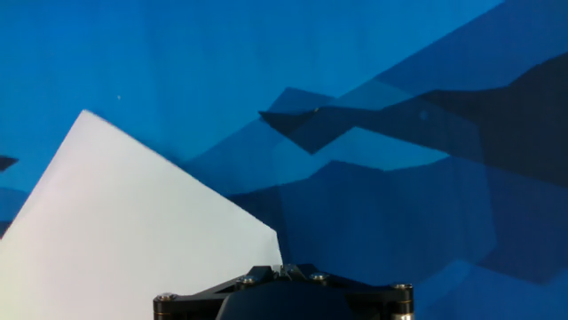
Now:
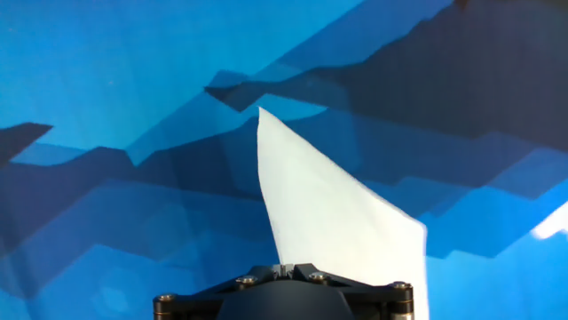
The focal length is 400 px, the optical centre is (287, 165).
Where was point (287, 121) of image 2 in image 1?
[384, 170]
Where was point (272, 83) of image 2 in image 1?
[364, 112]
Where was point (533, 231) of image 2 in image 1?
out of view
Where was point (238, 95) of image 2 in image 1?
[312, 127]
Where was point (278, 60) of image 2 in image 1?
[376, 78]
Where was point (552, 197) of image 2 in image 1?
out of view
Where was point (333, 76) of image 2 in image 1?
[458, 107]
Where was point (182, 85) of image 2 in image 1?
[231, 108]
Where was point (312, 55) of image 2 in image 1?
[429, 74]
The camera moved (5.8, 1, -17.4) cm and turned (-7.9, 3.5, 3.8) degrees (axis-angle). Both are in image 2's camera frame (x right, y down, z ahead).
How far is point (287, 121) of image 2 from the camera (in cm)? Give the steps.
In image 1: (384, 170)
Lens distortion: small
Corrected for the turn = (384, 170) rotated by (7.9, -3.5, -3.8) degrees = (357, 109)
Disparity in x = 357 - 287 = 70 px
Pixels from centre = 357 - 287 = 70 px
Depth = (focal length · move right - pixels from centre · move ahead) / disparity = (400 · 5.8 - 70 · (-17.4)) / 70 = (2320 - (-1218)) / 70 = 3538 / 70 = 50.5 cm
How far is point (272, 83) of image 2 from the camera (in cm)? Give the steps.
In image 1: (364, 112)
Lens distortion: small
Corrected for the turn = (364, 112) rotated by (7.9, -3.5, -3.8) degrees = (335, 51)
Disparity in x = 335 - 272 = 63 px
Pixels from centre = 335 - 287 = 48 px
Depth = (focal length · move right - pixels from centre · move ahead) / disparity = (400 · 5.8 - 48 · (-17.4)) / 63 = (2320 - (-835.2)) / 63 = 3155.2 / 63 = 50.1 cm
